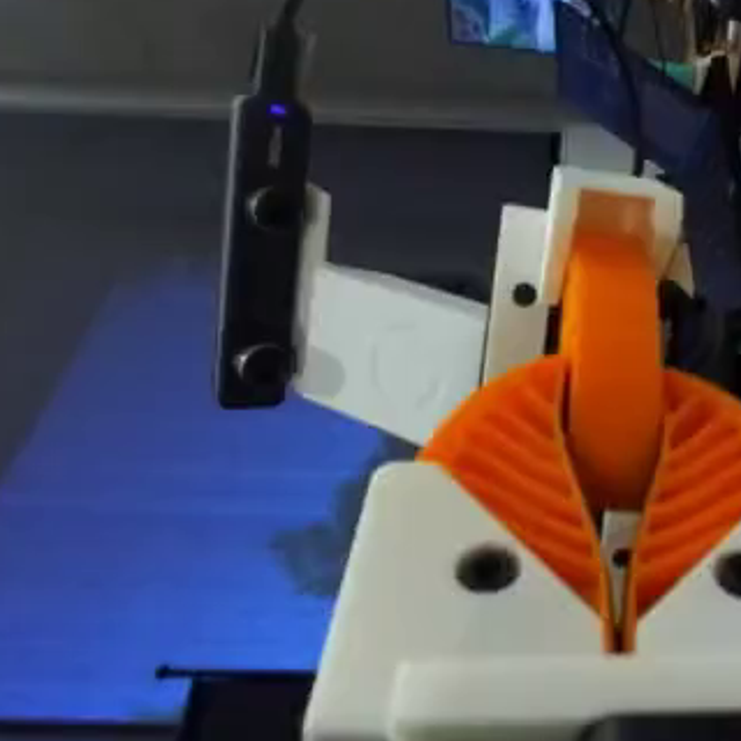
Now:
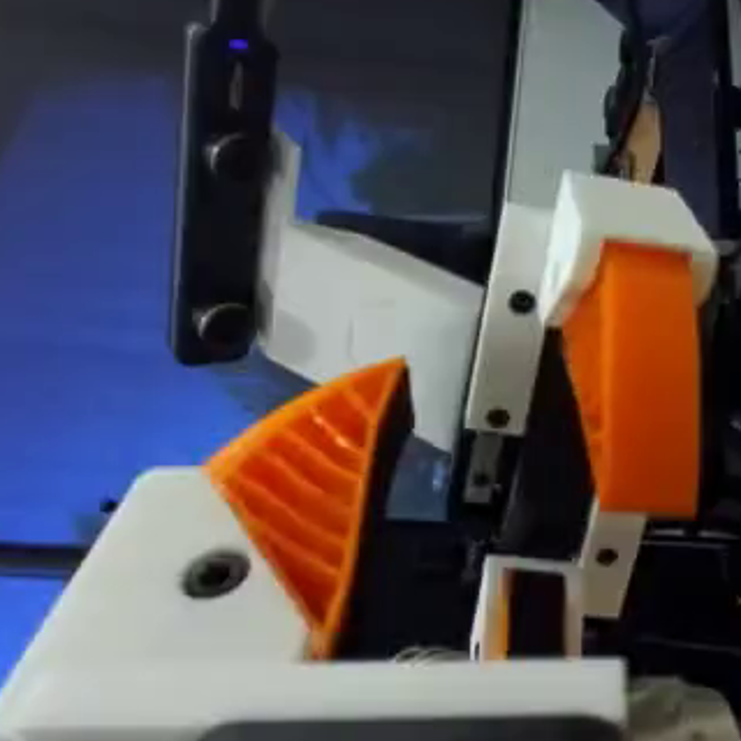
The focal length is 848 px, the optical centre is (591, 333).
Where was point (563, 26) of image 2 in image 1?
hidden
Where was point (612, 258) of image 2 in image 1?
[585, 206]
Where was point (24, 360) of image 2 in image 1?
[89, 530]
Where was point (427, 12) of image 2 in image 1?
[471, 183]
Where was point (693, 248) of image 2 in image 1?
[656, 197]
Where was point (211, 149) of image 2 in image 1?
[251, 202]
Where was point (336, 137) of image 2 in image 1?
hidden
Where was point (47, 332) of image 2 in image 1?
[113, 502]
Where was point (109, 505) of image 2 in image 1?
[165, 676]
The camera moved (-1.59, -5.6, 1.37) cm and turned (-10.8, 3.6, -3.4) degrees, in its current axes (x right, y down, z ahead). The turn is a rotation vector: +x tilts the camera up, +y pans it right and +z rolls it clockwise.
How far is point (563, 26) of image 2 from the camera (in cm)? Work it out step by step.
Same point in image 1: hidden, so can't triangulate
Depth by eye ≈ 298.5 cm
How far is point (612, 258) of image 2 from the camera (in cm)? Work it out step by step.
Same point in image 1: (585, 206)
Lens distortion: small
Corrected for the turn = (585, 206) rotated by (10.8, -3.6, 3.4) degrees = (543, 34)
Shift in y = 34 − 258 = -224 px
Pixels from centre = 34 − 333 = -299 px
Depth = (focal length × move down − pixels from centre × move ahead) ÷ shift = (848 × (-5.6) − (-299) × 1.37) ÷ (-224) = (-4748.8 − (-409.63)) ÷ (-224) = -4339.17 ÷ (-224) = 19.4 cm
